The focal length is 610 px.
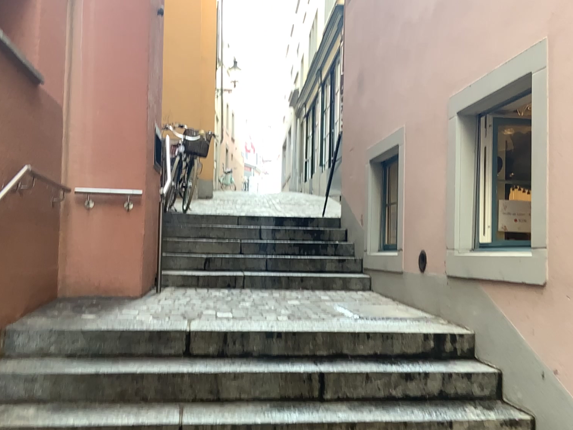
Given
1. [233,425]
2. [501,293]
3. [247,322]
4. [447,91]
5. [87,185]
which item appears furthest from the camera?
[87,185]

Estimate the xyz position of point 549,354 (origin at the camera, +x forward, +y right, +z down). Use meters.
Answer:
(2.91, 1.25, 0.66)

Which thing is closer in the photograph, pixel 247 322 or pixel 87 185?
pixel 247 322

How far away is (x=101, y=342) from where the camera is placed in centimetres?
345

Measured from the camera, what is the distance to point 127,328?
357cm

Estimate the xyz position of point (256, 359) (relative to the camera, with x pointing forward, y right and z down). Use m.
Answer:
(3.53, -0.18, 0.84)

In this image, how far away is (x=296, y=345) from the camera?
11.9 feet

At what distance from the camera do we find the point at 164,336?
11.5ft

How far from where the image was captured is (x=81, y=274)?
472cm

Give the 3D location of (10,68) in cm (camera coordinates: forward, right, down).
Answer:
(337, -153, -82)

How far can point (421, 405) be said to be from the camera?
127 inches

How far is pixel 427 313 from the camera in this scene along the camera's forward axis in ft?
14.0

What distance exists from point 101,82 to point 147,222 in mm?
1157

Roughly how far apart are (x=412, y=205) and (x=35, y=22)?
3.07 meters

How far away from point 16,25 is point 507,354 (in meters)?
3.62

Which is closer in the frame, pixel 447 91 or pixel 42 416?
pixel 42 416

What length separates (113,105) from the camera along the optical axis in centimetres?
483

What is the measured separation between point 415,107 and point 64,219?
288 cm

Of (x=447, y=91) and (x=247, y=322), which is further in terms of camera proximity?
(x=447, y=91)

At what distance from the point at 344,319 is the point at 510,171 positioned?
1.49 meters

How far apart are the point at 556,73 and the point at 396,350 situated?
5.83 feet

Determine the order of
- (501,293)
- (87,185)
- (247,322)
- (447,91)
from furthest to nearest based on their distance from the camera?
(87,185), (447,91), (247,322), (501,293)

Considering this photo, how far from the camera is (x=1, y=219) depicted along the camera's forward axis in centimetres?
329
